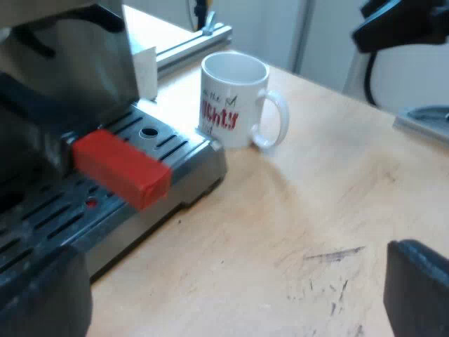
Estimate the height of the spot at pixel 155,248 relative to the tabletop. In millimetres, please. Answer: 0
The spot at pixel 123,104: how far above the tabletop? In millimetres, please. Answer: 59
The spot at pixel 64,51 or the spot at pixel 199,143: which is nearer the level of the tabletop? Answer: spot at pixel 199,143
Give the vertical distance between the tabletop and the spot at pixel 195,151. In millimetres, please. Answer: 58
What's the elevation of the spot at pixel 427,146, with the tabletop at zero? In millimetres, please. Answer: 0
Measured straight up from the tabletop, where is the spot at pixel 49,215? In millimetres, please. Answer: 57
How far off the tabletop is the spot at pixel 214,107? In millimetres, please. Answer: 56
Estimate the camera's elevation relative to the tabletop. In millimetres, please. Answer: 322
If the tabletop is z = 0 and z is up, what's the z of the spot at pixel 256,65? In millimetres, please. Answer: 86
